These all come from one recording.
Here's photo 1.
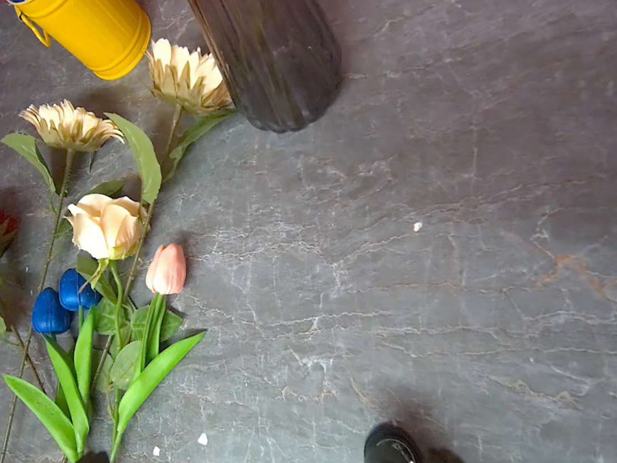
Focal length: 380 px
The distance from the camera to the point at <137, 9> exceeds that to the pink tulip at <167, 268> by 11 centimeters.
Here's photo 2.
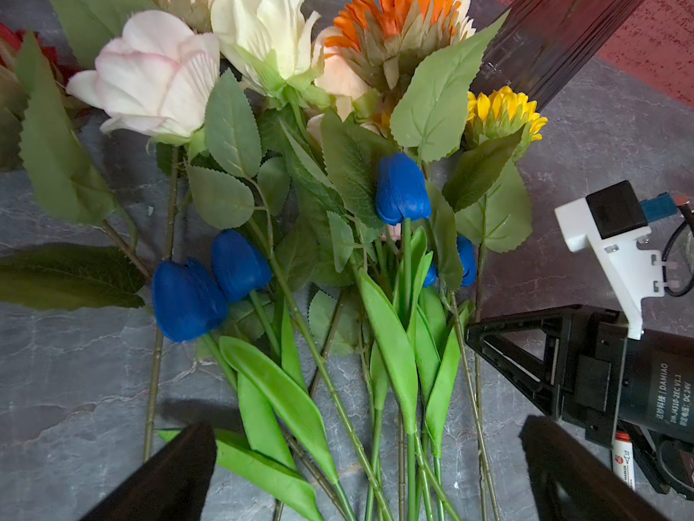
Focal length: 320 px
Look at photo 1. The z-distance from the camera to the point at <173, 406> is 32 centimeters.
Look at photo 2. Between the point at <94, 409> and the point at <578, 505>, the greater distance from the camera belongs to the point at <94, 409>.
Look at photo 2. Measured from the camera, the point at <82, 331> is 21 centimeters away.
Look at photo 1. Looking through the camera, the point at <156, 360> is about 31 centimeters away.
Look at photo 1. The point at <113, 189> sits 40 centimeters from the camera.
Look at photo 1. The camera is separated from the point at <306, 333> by 31 centimeters.
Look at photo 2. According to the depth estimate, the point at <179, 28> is 19 centimeters from the camera.
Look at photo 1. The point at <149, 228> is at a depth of 37 centimeters.
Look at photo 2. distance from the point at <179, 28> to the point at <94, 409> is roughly 21 centimeters
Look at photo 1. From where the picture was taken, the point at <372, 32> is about 37 centimeters away.
